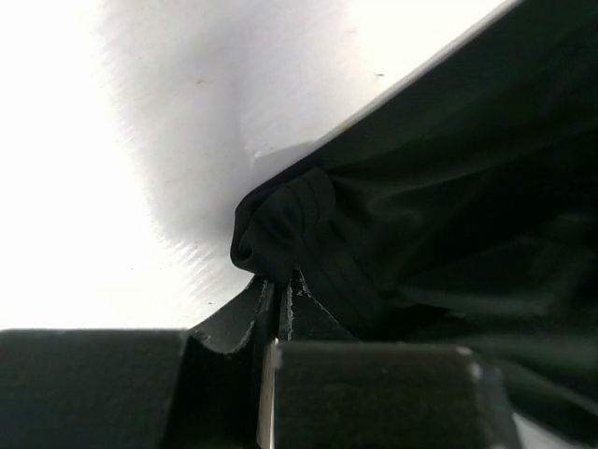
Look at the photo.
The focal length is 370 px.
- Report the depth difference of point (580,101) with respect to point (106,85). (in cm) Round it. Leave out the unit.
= 5
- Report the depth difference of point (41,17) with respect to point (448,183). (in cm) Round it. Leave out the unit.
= -7
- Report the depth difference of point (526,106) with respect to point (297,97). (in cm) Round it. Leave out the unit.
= 3
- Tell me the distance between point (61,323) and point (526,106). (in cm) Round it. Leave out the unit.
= 22
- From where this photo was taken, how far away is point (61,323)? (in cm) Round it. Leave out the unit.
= 15
